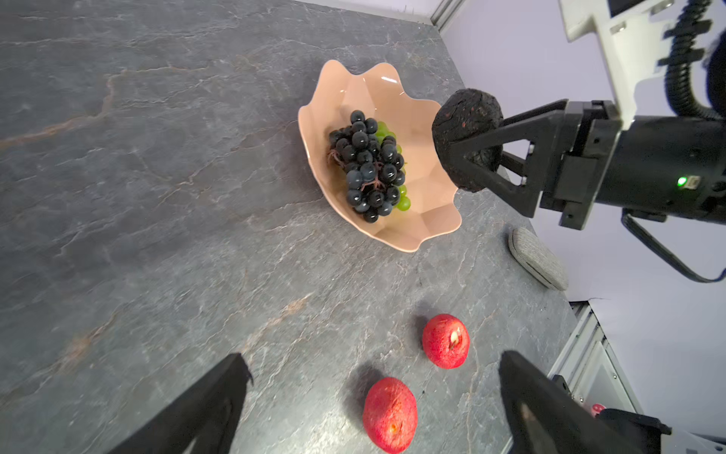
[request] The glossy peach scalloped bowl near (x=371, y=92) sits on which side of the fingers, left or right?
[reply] right
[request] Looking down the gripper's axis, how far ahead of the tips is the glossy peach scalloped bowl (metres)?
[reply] 0.352m
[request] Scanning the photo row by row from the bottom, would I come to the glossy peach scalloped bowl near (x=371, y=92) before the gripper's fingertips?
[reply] no
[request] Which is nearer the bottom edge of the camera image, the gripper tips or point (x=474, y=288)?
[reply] the gripper tips
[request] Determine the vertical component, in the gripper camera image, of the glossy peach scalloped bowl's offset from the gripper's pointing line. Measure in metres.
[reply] up 0.081m
